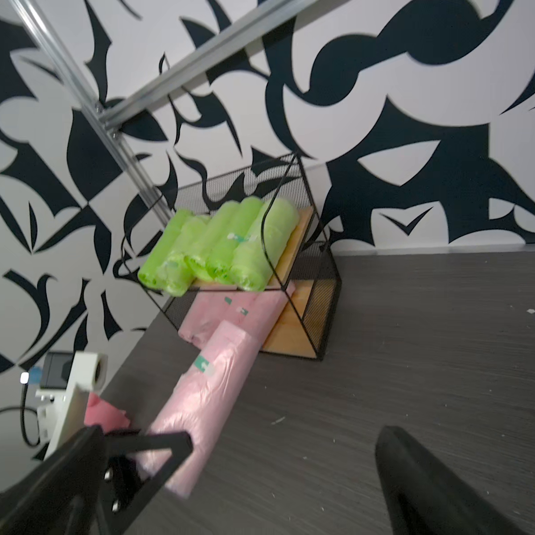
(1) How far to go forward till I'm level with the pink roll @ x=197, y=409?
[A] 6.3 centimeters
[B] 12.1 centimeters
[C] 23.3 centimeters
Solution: [B]
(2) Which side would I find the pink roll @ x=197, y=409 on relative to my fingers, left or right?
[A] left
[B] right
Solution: [A]
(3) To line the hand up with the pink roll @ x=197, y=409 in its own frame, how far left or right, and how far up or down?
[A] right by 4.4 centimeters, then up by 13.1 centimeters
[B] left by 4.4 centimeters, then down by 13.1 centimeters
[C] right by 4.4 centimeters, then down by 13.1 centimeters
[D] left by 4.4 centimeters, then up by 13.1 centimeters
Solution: [B]
